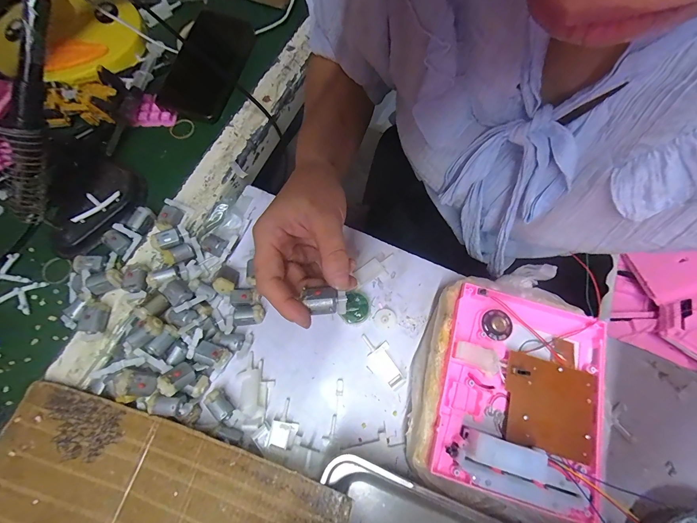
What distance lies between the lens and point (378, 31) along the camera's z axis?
0.24m

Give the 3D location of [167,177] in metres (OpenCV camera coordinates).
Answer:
(-0.218, -0.101, 0.369)

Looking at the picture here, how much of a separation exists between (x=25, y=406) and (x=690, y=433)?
1.997ft

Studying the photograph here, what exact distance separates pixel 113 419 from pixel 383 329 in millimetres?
253

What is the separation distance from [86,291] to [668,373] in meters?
0.58

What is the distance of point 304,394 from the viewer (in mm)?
298

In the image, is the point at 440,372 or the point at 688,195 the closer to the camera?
the point at 688,195

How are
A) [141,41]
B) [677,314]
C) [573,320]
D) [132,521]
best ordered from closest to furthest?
[132,521]
[573,320]
[141,41]
[677,314]

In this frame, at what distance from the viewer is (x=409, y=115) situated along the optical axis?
283 millimetres

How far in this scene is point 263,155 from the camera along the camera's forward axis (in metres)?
0.41

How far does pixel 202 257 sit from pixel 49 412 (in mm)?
178

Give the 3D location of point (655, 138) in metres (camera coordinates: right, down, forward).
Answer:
(0.179, -0.072, 0.179)

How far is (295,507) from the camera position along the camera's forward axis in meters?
0.23

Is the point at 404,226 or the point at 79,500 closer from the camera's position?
the point at 79,500

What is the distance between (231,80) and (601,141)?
1.410 ft

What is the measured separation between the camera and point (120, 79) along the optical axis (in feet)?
1.29

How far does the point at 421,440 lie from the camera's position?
256mm

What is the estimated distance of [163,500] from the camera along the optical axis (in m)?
0.24

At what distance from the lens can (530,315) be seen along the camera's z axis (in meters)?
0.29

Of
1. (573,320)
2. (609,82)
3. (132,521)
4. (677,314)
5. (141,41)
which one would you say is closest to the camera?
(609,82)

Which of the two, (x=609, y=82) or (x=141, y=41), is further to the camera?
(x=141, y=41)

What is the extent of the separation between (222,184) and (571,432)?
418 mm

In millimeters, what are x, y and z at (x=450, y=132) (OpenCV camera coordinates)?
(86, -109, 259)
